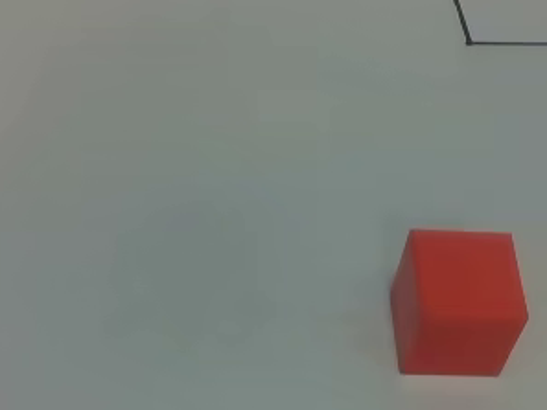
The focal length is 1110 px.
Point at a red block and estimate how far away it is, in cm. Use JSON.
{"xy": [459, 302], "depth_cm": 37.9}
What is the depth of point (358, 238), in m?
0.445
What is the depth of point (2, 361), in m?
0.388
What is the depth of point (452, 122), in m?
0.494
